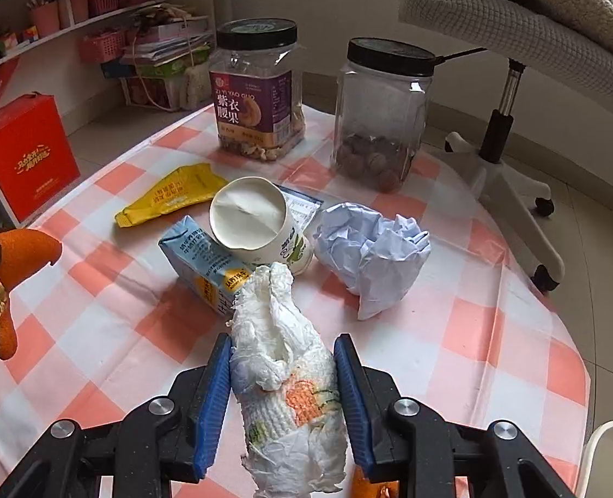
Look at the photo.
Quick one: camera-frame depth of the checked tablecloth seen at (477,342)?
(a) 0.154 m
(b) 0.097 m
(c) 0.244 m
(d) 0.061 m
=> c
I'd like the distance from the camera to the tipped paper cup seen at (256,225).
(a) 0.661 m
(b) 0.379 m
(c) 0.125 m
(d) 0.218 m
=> d
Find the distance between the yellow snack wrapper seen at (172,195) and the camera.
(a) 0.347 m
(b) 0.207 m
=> a
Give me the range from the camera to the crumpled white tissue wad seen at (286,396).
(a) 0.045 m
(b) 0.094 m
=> b
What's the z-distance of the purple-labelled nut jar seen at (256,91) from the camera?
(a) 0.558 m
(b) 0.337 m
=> b
